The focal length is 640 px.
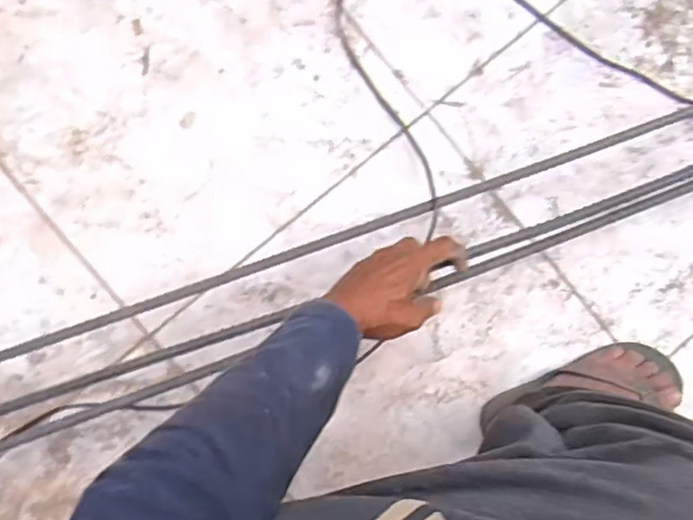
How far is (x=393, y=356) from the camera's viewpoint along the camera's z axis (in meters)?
0.733

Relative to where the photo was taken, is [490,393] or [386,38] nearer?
[490,393]

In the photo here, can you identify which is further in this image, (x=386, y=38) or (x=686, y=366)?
(x=386, y=38)

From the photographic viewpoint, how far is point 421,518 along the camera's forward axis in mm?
311

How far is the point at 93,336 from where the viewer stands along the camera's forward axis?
2.500ft

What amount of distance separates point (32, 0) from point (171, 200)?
26.2cm

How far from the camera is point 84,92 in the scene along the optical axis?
808 mm

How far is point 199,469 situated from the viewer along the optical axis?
0.366 metres

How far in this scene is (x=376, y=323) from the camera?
1.726 ft

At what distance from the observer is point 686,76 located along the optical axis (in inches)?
29.20

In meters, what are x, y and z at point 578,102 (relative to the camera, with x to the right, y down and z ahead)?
(0.274, -0.183, 0.744)

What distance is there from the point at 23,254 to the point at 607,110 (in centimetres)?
67.5

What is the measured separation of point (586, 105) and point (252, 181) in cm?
39.2

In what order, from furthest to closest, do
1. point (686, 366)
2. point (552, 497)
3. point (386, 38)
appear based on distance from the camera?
point (386, 38) > point (686, 366) > point (552, 497)

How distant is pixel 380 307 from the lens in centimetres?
53.2

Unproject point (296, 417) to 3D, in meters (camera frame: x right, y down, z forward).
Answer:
(-0.032, 0.109, 0.446)

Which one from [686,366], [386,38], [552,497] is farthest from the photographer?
[386,38]

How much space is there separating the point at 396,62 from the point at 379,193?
15.0 cm

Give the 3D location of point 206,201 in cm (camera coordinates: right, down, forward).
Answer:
(-14.7, -5.9, 77.8)

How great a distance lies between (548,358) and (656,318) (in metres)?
0.140

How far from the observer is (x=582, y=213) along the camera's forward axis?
24.56 inches

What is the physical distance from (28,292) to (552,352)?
0.584 meters

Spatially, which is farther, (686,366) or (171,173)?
(171,173)
